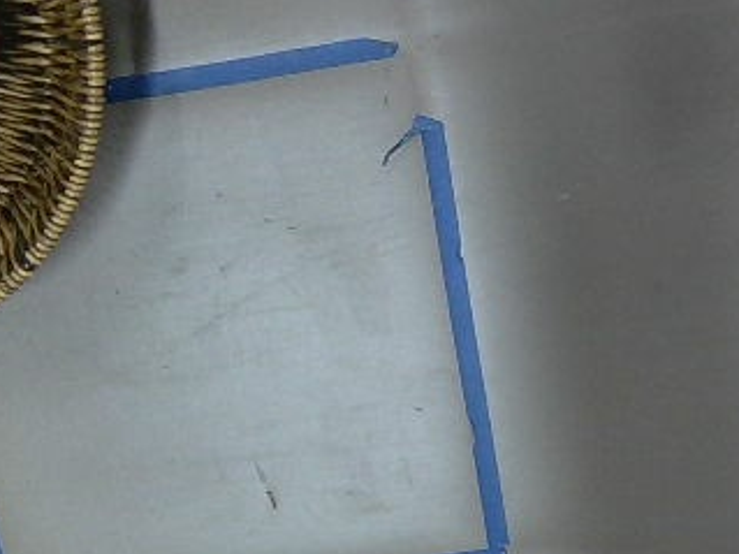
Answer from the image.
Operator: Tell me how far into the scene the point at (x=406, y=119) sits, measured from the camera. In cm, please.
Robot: 45.7
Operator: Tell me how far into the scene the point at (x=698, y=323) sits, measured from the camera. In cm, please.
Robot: 46.4
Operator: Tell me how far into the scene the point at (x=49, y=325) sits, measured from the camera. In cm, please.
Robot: 50.0
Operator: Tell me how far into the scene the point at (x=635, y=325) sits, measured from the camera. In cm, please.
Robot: 46.8
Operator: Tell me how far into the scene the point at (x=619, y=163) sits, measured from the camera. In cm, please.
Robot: 45.0
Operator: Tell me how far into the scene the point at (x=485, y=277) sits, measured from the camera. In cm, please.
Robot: 47.0
